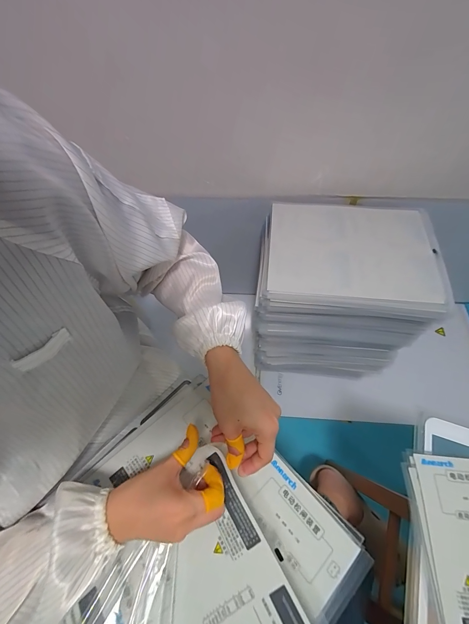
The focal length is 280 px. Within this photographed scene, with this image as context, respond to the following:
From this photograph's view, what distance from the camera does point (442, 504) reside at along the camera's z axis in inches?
13.82

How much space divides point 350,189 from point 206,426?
27.75 inches

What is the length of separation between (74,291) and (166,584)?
1.063 feet

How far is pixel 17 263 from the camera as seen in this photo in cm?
19.3

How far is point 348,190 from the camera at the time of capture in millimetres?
756

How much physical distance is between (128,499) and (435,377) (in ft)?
4.908

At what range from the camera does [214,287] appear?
375 mm

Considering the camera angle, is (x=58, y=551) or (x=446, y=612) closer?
(x=58, y=551)

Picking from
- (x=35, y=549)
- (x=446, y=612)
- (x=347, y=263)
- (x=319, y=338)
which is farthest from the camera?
(x=319, y=338)

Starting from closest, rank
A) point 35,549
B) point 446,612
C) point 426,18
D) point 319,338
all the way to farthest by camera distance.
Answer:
point 426,18 < point 35,549 < point 446,612 < point 319,338

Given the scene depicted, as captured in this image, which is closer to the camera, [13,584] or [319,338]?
[13,584]

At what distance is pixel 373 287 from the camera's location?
0.633 meters

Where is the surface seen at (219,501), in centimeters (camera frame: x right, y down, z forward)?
(-1.6, 19.4, 28.2)

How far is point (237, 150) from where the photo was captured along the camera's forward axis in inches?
27.26

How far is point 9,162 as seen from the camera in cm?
17.0

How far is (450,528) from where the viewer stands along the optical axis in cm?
33.9

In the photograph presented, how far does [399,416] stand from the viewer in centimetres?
111.9

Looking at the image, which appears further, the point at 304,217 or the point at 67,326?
the point at 304,217

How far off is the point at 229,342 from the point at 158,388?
16.3cm

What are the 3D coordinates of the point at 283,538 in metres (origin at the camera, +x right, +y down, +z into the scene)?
(0.056, 0.262, 0.319)

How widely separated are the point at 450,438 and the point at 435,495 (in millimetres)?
81

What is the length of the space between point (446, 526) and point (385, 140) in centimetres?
59.9

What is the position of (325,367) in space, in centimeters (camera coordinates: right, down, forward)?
(31.0, 19.0, 93.6)
